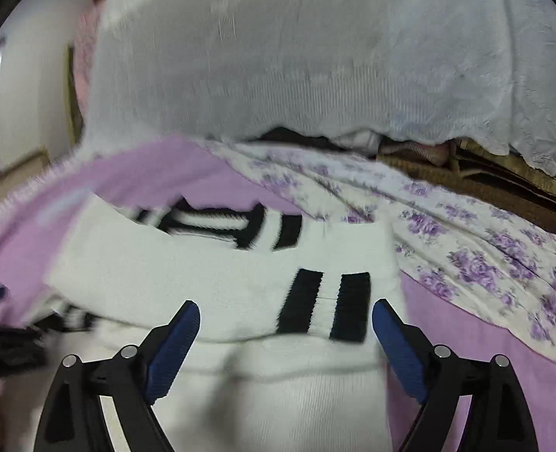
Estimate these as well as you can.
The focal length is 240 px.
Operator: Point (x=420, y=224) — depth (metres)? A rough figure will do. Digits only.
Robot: 0.27
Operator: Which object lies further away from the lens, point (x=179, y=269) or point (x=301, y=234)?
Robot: point (x=301, y=234)
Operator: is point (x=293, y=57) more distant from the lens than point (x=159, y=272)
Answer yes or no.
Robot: Yes
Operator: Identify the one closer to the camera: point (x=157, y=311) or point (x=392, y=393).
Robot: point (x=392, y=393)
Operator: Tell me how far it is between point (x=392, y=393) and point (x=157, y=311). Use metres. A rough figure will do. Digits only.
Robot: 0.18
